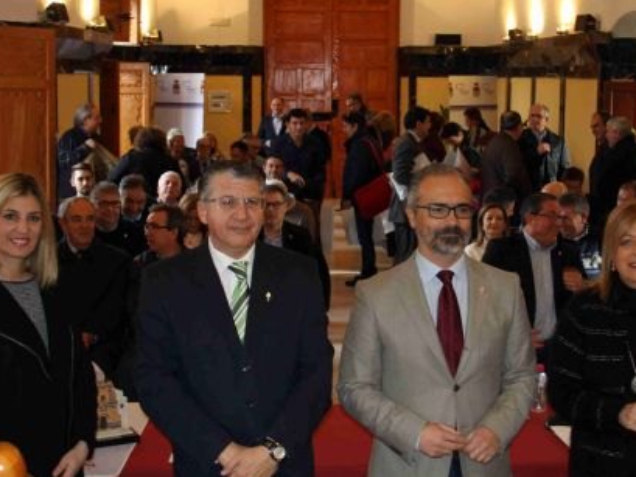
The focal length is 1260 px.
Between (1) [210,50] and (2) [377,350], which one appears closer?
(2) [377,350]

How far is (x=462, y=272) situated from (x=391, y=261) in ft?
31.4

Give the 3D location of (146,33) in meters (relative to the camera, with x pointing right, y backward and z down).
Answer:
(-2.45, -18.05, -2.94)

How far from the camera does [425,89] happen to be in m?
19.4

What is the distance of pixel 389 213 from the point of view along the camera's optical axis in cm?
1145

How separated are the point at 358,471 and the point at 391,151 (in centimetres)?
838

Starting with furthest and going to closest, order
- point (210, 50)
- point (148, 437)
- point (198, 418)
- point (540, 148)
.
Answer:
point (210, 50) > point (540, 148) > point (148, 437) > point (198, 418)

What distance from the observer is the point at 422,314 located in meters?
3.57

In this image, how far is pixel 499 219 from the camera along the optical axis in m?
6.62

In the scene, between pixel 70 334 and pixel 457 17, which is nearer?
pixel 70 334

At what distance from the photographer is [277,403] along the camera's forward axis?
3445 mm

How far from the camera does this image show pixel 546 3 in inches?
629

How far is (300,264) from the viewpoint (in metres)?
3.55

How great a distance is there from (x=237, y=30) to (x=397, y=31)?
2462 millimetres

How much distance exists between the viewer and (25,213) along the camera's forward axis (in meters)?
3.66

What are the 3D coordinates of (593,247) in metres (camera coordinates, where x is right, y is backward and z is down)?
(1.90, -8.62, 0.06)

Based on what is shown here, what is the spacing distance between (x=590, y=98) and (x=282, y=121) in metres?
3.37

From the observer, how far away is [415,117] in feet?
38.4

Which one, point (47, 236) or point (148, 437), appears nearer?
point (47, 236)

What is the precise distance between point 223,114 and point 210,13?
1539mm

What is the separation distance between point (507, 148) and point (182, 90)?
788 cm

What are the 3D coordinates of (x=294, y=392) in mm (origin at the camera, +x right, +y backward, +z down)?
(-64, -3469, 424)

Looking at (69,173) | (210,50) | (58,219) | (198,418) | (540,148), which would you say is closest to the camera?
(198,418)
